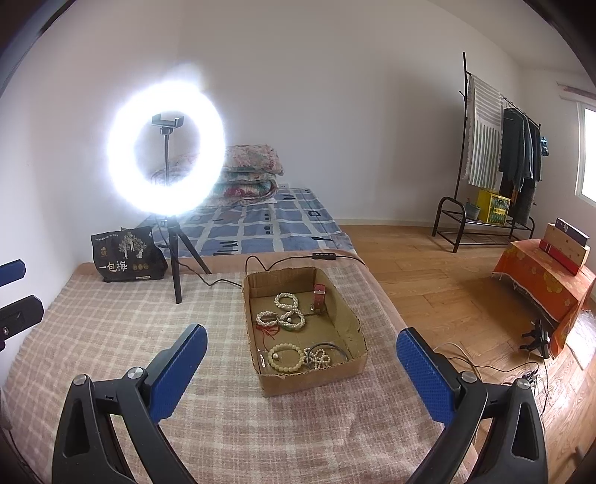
Give me the range from the camera to the surface at (409,167). No need to be exact. 169cm
Estimate depth: the surface at (117,282). No need to be exact. 52cm
Give me the range from the camera to the surface at (417,410). No need to be exact. 26cm
Which is the far one, the surface at (253,179) or the surface at (251,227)? The surface at (253,179)
Give me the range from the camera to the surface at (418,93). No need to be exact. 136cm
Could you estimate how far the surface at (270,112) is from the camera? No need to be exact. 139cm
For the log: distance between the surface at (117,282) and the surface at (251,227)? No need to be exact. 57cm
